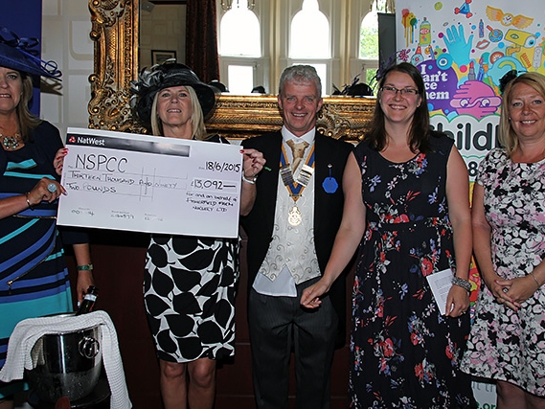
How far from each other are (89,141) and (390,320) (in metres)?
1.49

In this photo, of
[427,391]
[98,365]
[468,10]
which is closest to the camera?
[98,365]

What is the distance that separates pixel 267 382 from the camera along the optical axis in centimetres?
245

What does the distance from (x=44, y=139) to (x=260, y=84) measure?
116 cm

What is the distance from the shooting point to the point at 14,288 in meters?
2.13

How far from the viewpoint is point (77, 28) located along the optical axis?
2.88m

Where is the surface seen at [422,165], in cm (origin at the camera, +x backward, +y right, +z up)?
(-218, 63, 17)

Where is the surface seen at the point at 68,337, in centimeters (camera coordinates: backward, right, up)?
(-160, -64, -42)

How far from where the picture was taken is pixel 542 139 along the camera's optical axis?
2249mm

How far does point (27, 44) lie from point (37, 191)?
70cm

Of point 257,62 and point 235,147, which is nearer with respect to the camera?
point 235,147

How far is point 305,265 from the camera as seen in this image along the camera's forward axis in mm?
2337

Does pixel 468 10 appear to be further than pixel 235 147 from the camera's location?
Yes

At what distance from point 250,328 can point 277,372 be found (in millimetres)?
243

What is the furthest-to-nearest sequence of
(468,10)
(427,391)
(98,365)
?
(468,10), (427,391), (98,365)

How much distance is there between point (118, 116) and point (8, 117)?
71cm

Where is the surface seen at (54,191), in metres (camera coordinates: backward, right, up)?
(-2.10, -0.90, 0.06)

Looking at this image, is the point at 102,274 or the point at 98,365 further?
the point at 102,274

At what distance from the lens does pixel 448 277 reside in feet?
7.08

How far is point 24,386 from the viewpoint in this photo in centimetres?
225

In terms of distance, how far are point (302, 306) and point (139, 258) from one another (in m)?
1.09

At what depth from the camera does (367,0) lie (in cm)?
284

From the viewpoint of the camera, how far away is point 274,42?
9.06ft
